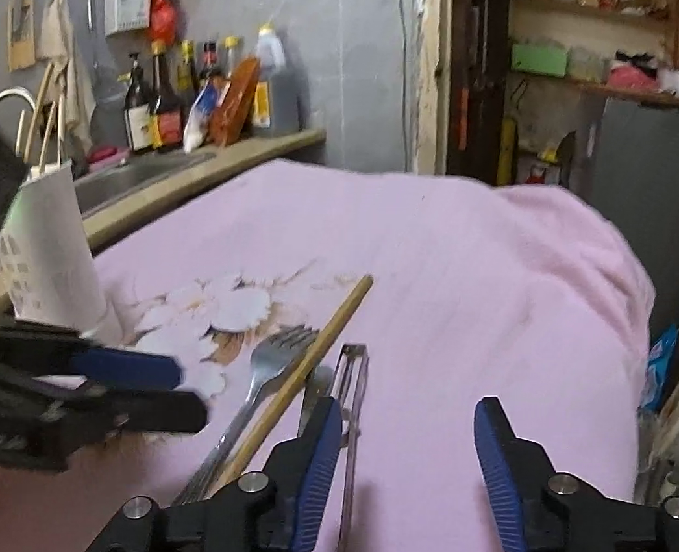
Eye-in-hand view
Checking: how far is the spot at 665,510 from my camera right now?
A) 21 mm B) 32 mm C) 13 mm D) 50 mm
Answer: D
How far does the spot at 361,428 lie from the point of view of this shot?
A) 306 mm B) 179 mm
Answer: B
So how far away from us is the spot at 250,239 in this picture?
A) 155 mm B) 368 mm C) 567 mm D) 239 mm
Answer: B
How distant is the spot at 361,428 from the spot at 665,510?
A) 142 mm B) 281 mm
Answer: A
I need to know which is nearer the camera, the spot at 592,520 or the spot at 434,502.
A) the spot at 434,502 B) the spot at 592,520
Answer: B
